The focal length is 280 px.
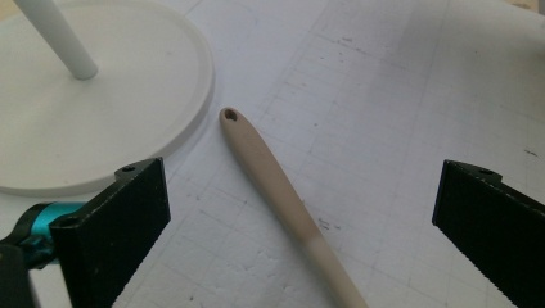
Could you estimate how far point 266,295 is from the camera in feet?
0.55

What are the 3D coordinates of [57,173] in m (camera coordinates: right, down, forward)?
(-0.142, 0.013, 0.182)

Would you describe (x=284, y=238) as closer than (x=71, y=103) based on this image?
Yes

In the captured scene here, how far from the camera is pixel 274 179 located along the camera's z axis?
0.19m

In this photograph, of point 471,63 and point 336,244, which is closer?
point 336,244

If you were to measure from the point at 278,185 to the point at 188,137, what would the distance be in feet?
0.27

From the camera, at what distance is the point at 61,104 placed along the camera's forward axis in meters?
0.21

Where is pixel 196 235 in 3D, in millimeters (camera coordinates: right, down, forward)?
(-50, 53, 182)

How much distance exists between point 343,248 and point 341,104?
12.4 cm

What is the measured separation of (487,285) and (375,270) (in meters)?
0.07

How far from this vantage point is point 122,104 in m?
0.21

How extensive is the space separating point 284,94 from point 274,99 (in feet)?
0.04

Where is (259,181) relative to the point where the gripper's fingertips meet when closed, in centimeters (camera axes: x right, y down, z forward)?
(-1.9, 1.1, 7.9)

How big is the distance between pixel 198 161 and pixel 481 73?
0.29 metres

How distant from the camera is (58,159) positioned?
0.19m

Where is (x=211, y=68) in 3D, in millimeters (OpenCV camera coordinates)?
(-54, -75, 243)

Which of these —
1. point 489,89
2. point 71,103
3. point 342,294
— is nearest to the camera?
point 342,294

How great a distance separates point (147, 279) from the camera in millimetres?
167

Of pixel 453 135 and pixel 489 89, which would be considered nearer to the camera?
pixel 453 135

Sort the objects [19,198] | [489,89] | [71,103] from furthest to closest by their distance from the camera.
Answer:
[489,89] → [71,103] → [19,198]

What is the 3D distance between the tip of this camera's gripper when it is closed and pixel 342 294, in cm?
9.4

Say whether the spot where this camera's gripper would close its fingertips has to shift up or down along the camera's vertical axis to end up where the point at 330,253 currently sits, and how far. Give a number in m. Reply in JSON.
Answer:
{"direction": "down", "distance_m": 0.053}

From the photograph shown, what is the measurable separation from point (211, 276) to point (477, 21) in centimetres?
40.3

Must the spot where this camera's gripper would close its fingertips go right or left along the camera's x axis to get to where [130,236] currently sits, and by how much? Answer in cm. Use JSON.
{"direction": "left", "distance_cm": 4.6}

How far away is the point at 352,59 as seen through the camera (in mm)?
279

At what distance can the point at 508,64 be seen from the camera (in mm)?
297

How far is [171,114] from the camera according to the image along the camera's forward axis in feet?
0.70
